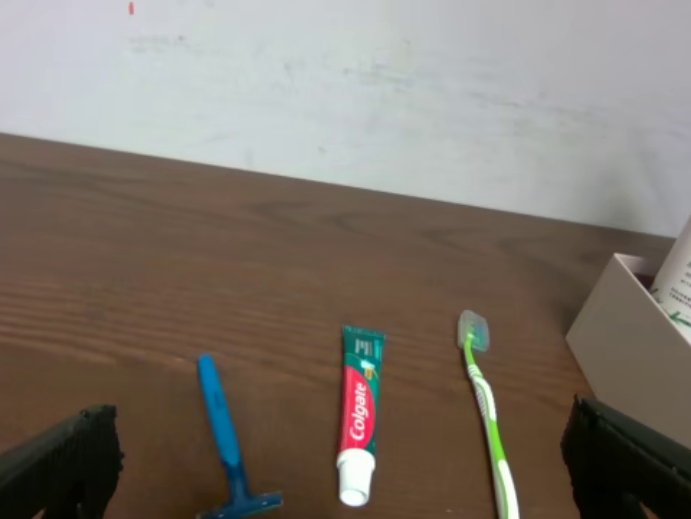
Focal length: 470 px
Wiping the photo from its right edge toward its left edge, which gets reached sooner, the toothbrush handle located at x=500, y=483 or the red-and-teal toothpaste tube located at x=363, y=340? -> The toothbrush handle.
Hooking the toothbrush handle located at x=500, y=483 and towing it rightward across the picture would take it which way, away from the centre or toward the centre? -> Away from the centre.
